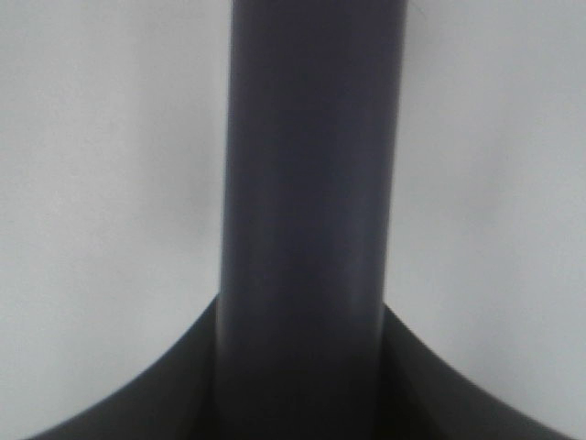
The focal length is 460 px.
**Check: point (458,263) nearer than 17 cm to camera?**
no

**Depth-wise, which is further back, point (476,415) or point (188,145)?**
point (188,145)

**How far back from the lens is point (496,220)?**
approximately 24.6 cm

**How far back from the lens is point (59,227)?**
approximately 20.4 cm

**At what distance from the camera does point (146,380) appear?**
approximately 7.6 cm

**How far away does point (86,47) sit from the point where this was shot?**
approximately 18.7 cm

**What is the distance between point (496,220) and point (146,380), measured point to point?**
approximately 21.7 cm

